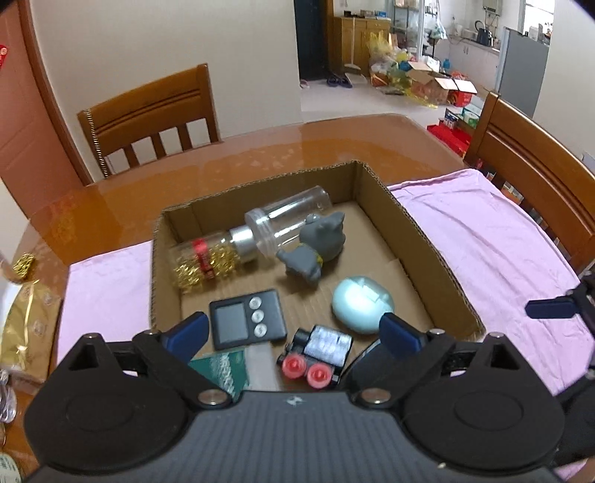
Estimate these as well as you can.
Work out whether the pale blue egg-shaped case at pixel x=363, y=305 or the green-white packet at pixel x=223, y=368 is the more distant one. pale blue egg-shaped case
What is the depth value of the cardboard box at pixel x=424, y=237? Measure in cm. Roughly is fine. 24
Judge whether the glossy wooden table at pixel x=260, y=148 lies more than 30cm away from the camera. Yes
Between the black timer at pixel x=247, y=323 and the surface at x=126, y=304, which is nearer the lens? black timer at pixel x=247, y=323
